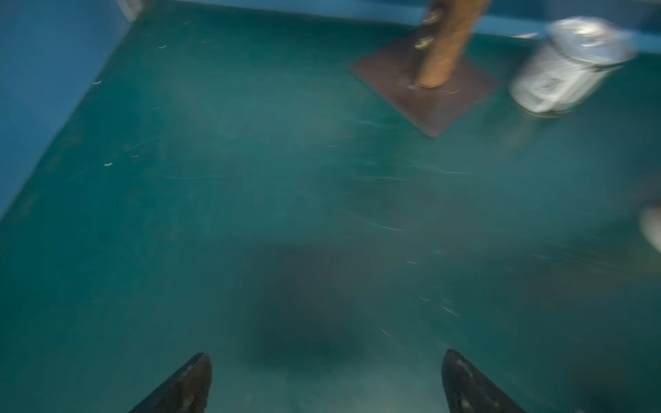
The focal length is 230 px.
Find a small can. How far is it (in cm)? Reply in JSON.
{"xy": [586, 48], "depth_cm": 22.8}
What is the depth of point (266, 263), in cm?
19.9
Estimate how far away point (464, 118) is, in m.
0.265
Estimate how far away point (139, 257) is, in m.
0.198
